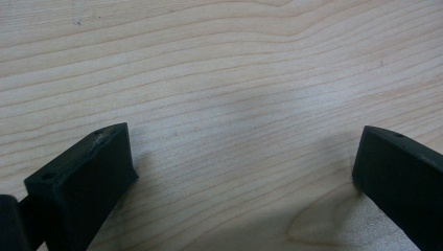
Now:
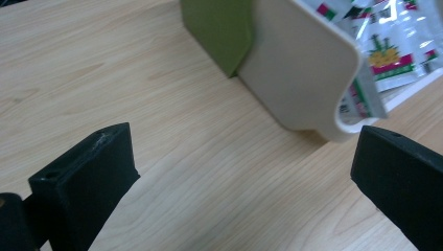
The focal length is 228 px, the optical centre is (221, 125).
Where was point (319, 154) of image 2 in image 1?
out of view
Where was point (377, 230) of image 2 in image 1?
out of view
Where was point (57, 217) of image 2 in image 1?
on the gripper
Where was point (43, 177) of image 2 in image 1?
on the gripper
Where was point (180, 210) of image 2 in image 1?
[355, 40]
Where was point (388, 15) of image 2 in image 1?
out of view
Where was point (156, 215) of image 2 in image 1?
[321, 37]
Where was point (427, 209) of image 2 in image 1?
on the gripper
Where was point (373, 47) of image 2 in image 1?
out of view
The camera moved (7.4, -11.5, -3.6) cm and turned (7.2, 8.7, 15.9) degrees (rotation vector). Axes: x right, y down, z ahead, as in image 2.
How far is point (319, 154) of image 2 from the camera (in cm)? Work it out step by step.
In image 1: out of view, so can't triangulate
Depth by eye ≈ 20.6 cm
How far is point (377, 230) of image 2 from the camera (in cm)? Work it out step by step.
In image 1: out of view, so can't triangulate
Depth by eye ≈ 17.2 cm
